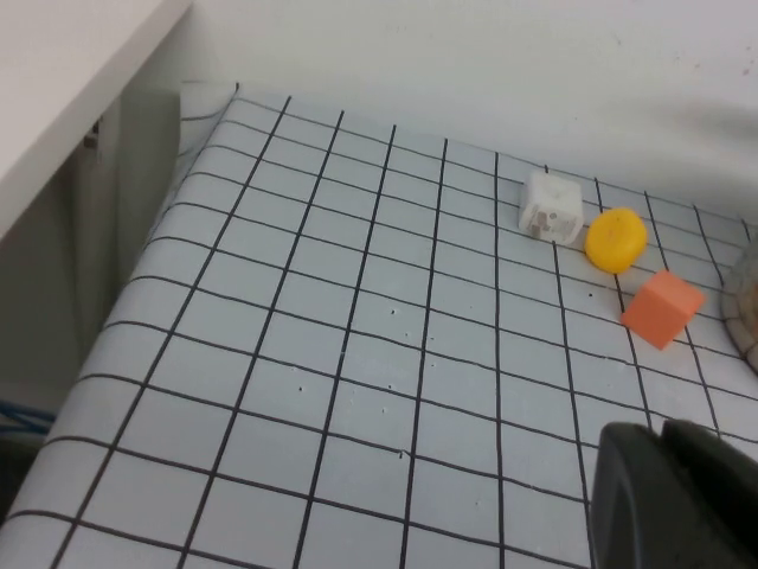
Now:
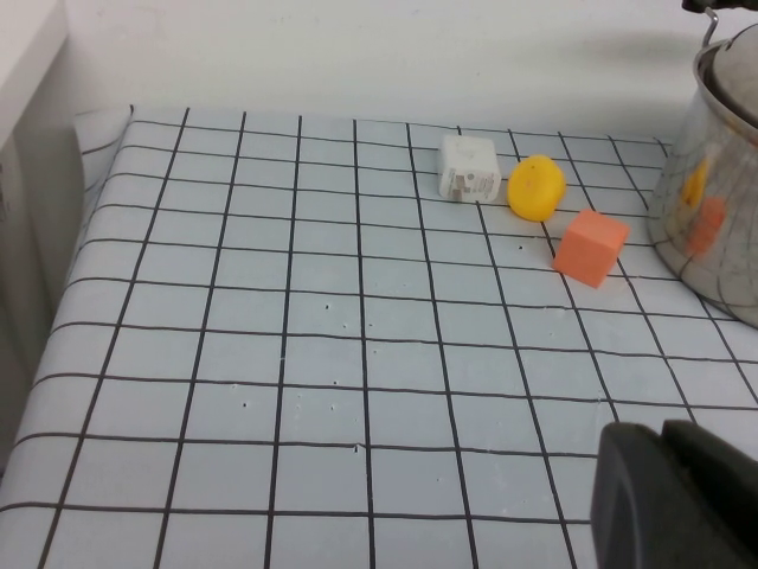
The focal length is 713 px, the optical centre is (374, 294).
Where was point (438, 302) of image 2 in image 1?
[501, 331]
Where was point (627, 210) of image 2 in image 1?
[702, 281]
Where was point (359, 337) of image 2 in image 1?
[419, 348]
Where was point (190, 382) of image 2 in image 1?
[252, 356]
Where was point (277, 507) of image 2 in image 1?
[317, 495]
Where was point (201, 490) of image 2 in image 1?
[248, 461]
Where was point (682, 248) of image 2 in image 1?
[752, 328]
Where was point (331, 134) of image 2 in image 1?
[421, 148]
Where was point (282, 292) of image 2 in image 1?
[352, 289]
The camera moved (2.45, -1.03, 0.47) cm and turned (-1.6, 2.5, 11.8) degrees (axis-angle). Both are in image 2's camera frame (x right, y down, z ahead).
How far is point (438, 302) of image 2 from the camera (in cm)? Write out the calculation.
In image 1: (501, 331)
Lens distortion: small
With the camera's turn undone = (501, 331) rotated by (1.6, -2.5, -11.8) degrees = (472, 288)
Parallax in x = 472 - 438 = 34 px
Pixels from centre = 472 - 374 = 98 px
Depth = (focal length × move right - pixels from centre × move ahead) / parallax = (713 × 2.45 - 98 × 0.47) / 34 = (1746.85 - 46.06) / 34 = 1700.79 / 34 = 50.0 cm
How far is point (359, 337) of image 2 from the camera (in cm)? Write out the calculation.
In image 1: (419, 348)
Lens distortion: small
With the camera's turn undone = (419, 348) rotated by (1.6, -2.5, -11.8) degrees = (396, 321)
Parallax in x = 396 - 359 = 37 px
Pixels from centre = 396 - 374 = 22 px
Depth = (focal length × move right - pixels from centre × move ahead) / parallax = (713 × 2.45 - 22 × 0.47) / 37 = (1746.85 - 10.34) / 37 = 1736.51 / 37 = 46.9 cm
